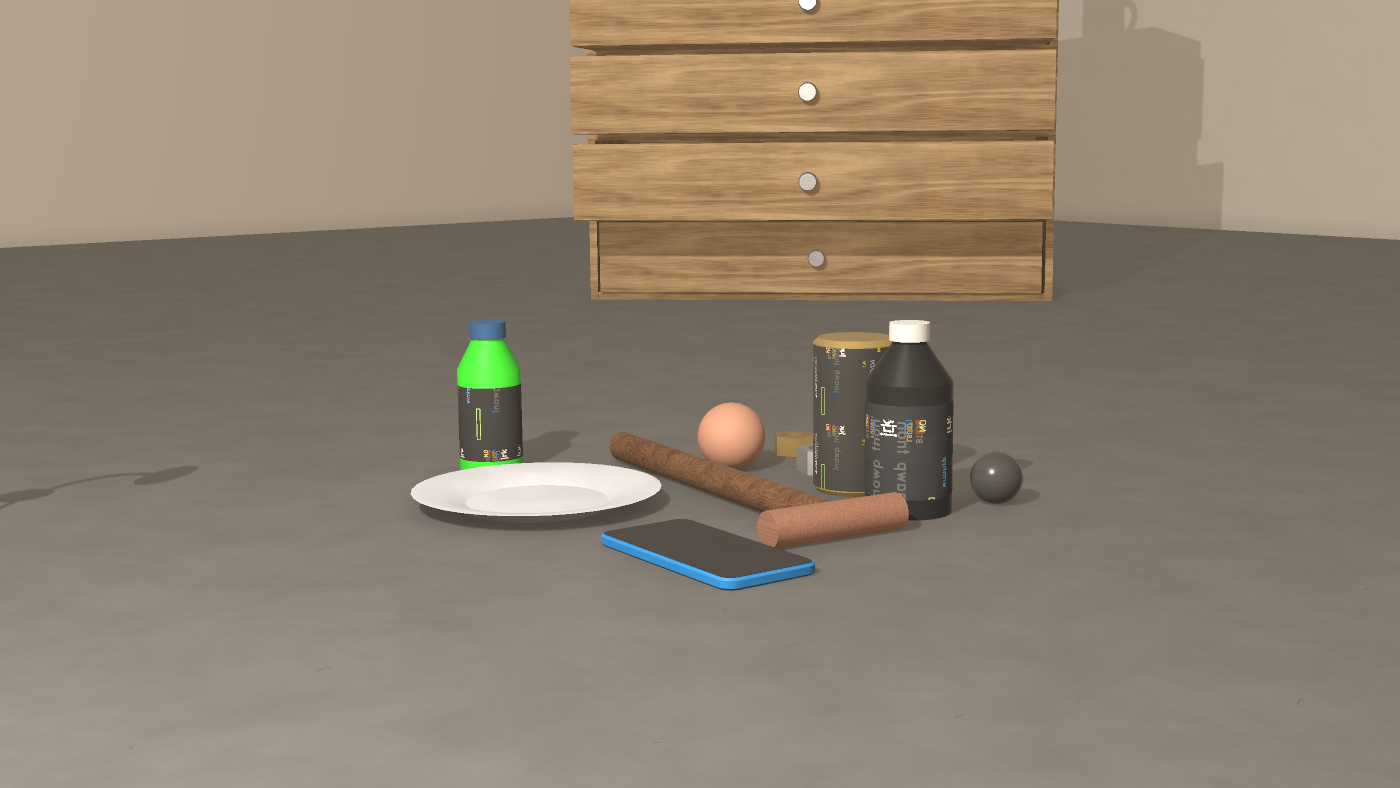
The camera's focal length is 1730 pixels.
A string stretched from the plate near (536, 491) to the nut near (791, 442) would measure 25 centimetres.
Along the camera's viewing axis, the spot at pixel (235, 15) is 430 centimetres out.
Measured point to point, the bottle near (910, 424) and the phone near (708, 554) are 20 centimetres apart.
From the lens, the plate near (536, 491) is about 136 centimetres away.
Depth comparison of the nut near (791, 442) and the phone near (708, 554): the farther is the nut.
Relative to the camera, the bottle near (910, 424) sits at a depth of 126 centimetres.
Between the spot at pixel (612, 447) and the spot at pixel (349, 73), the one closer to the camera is the spot at pixel (612, 447).
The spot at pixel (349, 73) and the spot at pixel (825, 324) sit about 246 centimetres from each other.
